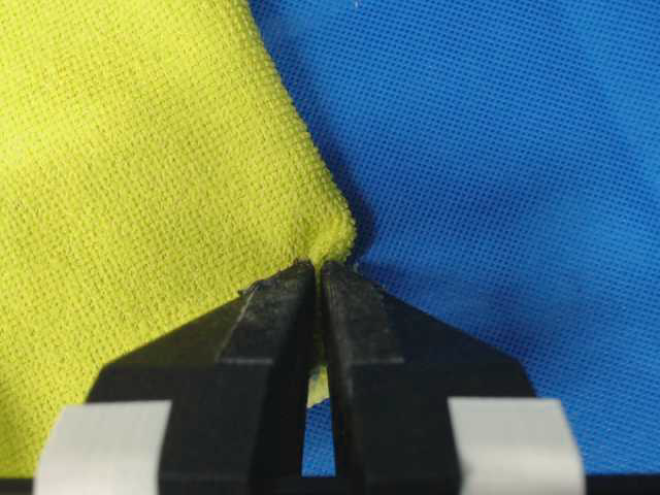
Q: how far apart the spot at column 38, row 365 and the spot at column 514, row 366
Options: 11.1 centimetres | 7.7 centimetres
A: 11.1 centimetres
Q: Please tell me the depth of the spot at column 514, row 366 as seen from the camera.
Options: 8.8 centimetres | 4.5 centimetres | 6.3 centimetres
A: 8.8 centimetres
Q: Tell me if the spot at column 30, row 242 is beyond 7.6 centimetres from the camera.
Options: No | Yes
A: Yes
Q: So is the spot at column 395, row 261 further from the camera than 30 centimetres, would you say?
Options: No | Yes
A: No
